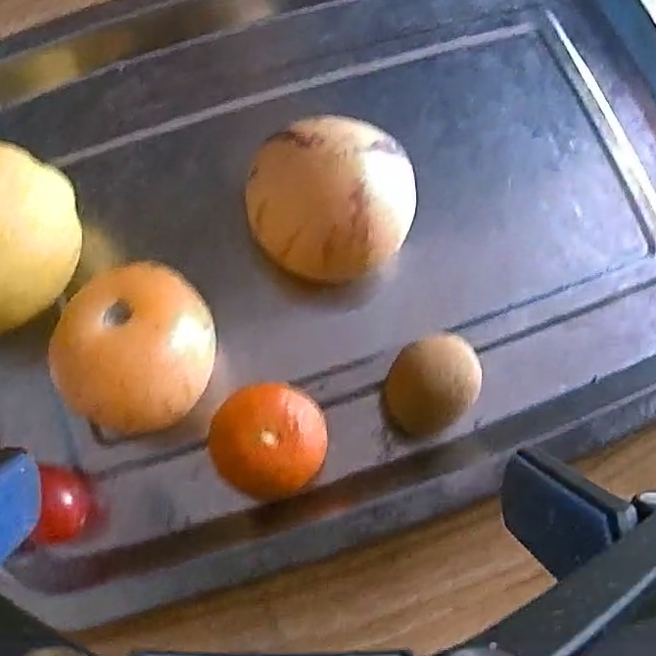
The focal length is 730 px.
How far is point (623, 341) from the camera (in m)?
0.223
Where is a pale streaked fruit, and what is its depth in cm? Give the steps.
Pixel: (330, 198)
Edges: (306, 284), (353, 119)
Apparent size = sqrt((353 - 306)^2 + (284 - 119)^2) = 172 px
Actual size ≈ 5.1 cm
Distance from the camera = focal length * actual size / apparent size = 730 * 5.1 / 172 = 21.6 cm
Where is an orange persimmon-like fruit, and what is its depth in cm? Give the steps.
Pixel: (131, 347)
Edges: (84, 418), (185, 279)
Apparent size = sqrt((185 - 84)^2 + (418 - 279)^2) = 172 px
Actual size ≈ 4.8 cm
Distance from the camera = focal length * actual size / apparent size = 730 * 4.8 / 172 = 20.4 cm
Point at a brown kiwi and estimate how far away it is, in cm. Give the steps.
Pixel: (434, 384)
Edges: (387, 419), (474, 351)
Apparent size = sqrt((474 - 387)^2 + (419 - 351)^2) = 110 px
Actual size ≈ 3.2 cm
Distance from the camera = focal length * actual size / apparent size = 730 * 3.2 / 110 = 21.2 cm
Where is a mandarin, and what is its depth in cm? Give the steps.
Pixel: (266, 440)
Edges: (221, 404), (316, 478)
Apparent size = sqrt((316 - 221)^2 + (478 - 404)^2) = 120 px
Actual size ≈ 3.4 cm
Distance from the camera = focal length * actual size / apparent size = 730 * 3.4 / 120 = 20.7 cm
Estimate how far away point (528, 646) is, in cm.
6.1
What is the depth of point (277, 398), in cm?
20.0
